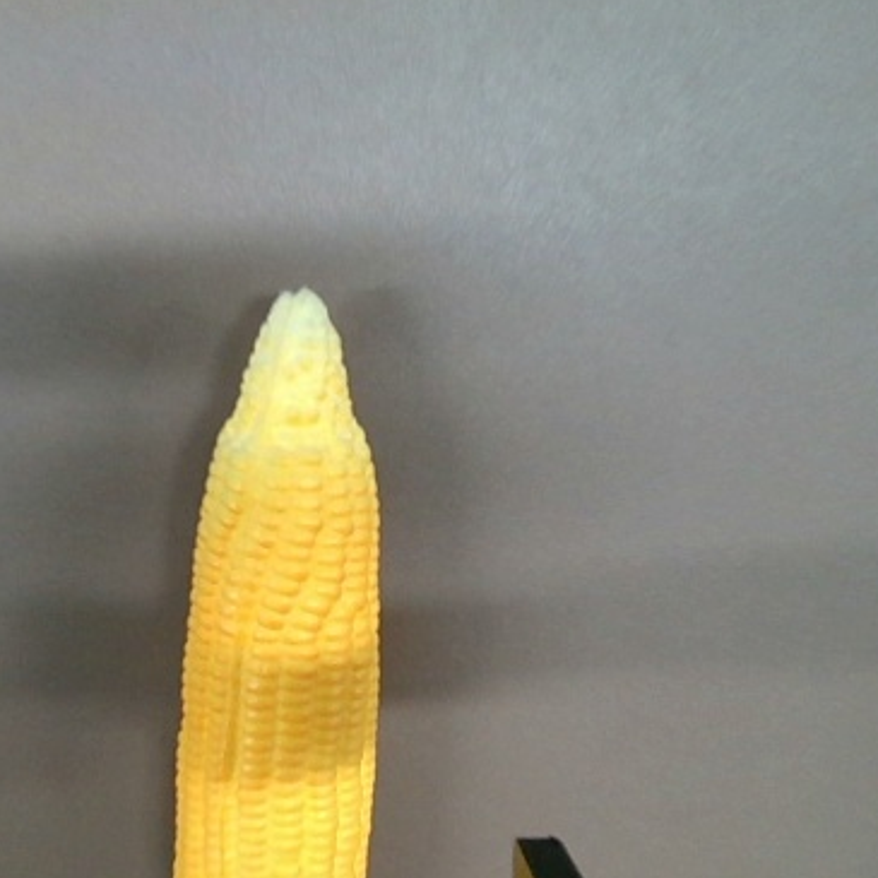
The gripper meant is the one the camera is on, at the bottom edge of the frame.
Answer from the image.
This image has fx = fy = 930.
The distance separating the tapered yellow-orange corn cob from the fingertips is 0.054 m.
